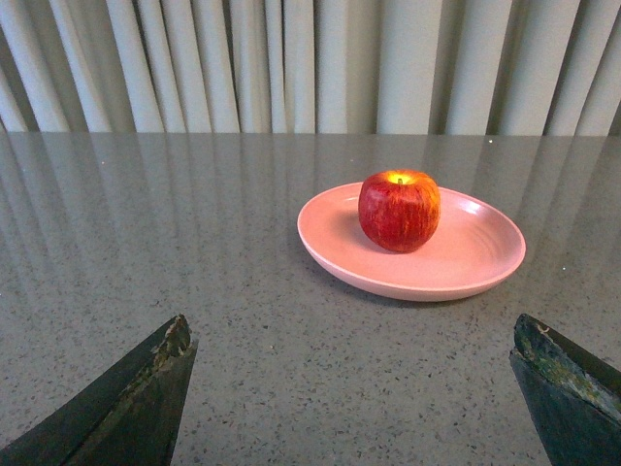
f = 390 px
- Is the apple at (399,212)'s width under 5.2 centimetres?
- Nope.
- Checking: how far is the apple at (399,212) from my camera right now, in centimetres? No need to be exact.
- Maybe 31 centimetres.
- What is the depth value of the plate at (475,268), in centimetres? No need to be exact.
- The camera is 33 centimetres from the plate at (475,268).
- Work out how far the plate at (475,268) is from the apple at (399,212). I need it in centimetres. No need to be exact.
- The distance is about 8 centimetres.
